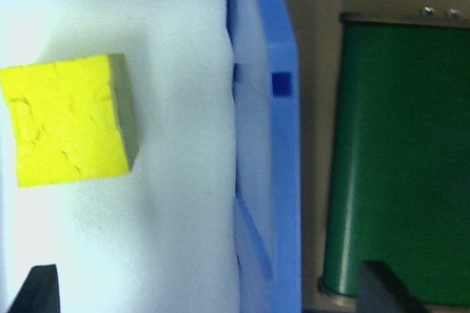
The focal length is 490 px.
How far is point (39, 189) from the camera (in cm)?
31.3
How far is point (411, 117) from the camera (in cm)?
26.8
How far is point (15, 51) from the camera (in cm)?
30.4
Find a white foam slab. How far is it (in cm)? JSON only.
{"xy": [138, 241], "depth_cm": 31.4}
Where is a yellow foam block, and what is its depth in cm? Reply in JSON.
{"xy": [71, 106], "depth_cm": 25.0}
